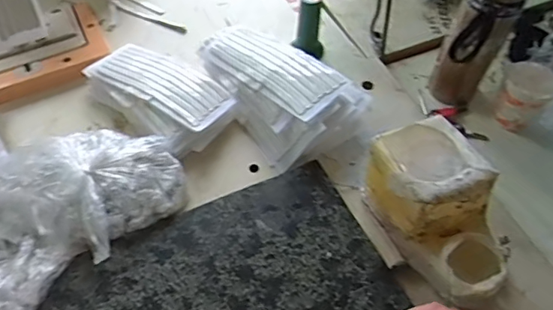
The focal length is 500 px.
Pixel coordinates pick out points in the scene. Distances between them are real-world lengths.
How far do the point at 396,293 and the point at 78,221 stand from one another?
41.3 cm

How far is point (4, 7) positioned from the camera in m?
0.70

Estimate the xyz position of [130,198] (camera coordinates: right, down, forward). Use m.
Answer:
(-0.195, 0.059, 0.656)

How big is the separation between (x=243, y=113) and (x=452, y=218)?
332 millimetres

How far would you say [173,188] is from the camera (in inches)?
27.11

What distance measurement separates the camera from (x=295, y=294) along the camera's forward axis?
0.63 meters

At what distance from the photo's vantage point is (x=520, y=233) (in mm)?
707

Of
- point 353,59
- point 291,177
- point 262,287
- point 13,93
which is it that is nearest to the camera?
point 262,287

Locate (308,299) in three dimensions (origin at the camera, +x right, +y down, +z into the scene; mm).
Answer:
(37, 178, 625)

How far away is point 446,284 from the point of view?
1.982 ft

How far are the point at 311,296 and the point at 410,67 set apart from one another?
0.47 meters

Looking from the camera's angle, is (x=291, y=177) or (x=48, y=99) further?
(x=48, y=99)

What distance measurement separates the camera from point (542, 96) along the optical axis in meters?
0.75

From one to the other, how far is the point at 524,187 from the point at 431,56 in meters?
0.28

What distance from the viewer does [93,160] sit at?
2.155ft

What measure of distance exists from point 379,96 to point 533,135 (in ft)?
0.77

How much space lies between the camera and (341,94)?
2.458 ft

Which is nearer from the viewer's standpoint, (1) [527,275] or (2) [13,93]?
(1) [527,275]

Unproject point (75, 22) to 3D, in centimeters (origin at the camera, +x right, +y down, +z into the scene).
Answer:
(-37.9, -25.1, 91.2)

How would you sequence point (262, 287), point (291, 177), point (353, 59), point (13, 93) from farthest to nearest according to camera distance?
point (353, 59)
point (13, 93)
point (291, 177)
point (262, 287)

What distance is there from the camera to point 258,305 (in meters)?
0.62

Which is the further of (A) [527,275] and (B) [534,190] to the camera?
(B) [534,190]

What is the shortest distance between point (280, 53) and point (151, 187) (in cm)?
28.8
